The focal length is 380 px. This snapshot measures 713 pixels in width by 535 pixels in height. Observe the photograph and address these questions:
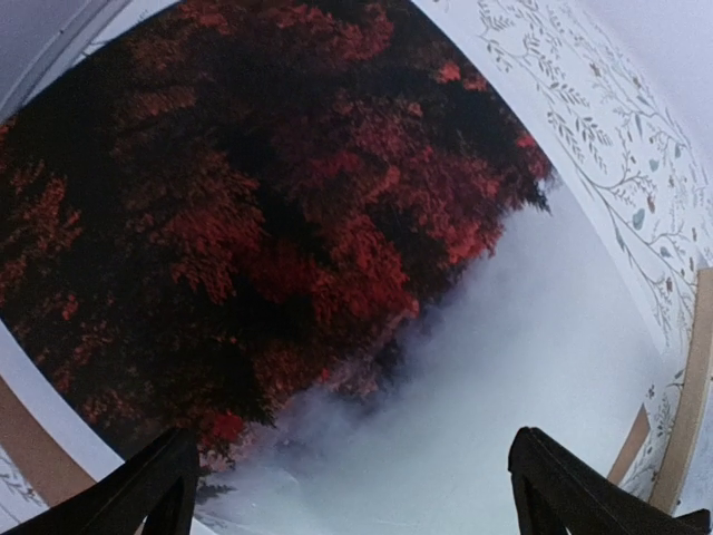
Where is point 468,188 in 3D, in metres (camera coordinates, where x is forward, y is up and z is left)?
(0.184, 0.037, -0.058)

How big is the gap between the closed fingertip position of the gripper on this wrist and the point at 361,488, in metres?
0.071

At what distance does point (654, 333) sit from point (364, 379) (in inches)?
10.08

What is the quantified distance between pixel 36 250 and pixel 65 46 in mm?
100

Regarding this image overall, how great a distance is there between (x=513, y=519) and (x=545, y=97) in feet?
0.886

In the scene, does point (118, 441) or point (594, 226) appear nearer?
point (118, 441)

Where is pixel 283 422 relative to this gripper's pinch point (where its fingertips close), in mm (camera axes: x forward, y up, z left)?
(46, -12, 28)

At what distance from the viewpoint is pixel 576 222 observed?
0.213 metres

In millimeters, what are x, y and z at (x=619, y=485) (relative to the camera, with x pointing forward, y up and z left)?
(210, -174, -209)

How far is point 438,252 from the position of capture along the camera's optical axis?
172 millimetres

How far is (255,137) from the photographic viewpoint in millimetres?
150

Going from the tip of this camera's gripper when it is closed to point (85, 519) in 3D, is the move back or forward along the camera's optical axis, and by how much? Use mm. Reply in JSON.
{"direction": "back", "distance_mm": 47}

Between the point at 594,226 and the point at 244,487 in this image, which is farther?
the point at 594,226

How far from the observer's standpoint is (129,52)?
0.134m

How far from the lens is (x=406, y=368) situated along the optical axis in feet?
0.523

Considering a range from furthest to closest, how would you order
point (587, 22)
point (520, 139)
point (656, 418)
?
point (587, 22) → point (656, 418) → point (520, 139)

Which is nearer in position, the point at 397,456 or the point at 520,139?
the point at 397,456

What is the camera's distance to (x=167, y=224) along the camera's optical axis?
0.440 ft

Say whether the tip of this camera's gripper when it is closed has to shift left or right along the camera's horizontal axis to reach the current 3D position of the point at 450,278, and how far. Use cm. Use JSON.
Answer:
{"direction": "right", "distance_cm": 4.5}

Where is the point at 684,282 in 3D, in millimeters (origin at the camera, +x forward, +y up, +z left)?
(272, -20, -323)

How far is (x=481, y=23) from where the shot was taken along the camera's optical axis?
8.38 inches

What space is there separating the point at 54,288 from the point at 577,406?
0.279 metres

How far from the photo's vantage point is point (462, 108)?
0.624 ft

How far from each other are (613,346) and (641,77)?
12.13 inches

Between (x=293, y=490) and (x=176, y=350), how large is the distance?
0.075 metres

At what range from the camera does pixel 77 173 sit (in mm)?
123

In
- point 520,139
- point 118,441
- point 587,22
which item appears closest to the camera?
point 118,441
